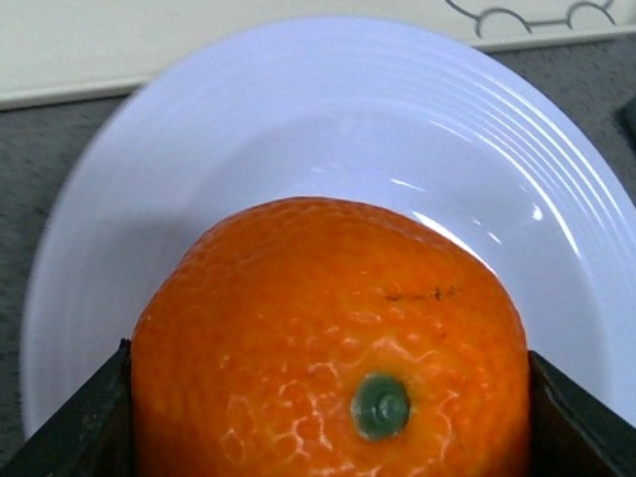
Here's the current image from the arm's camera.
* **further back: the spot at pixel [127, 465] or the spot at pixel [0, 366]:** the spot at pixel [0, 366]
* **greater camera distance (the spot at pixel [76, 151], the spot at pixel [295, 375]):** the spot at pixel [76, 151]
* **the spot at pixel [98, 436] range from camera:** 2.9 in
* **camera range to the spot at pixel [27, 85]:** 7.1 in
* **the spot at pixel [321, 405] depth (from camera):** 3.0 in
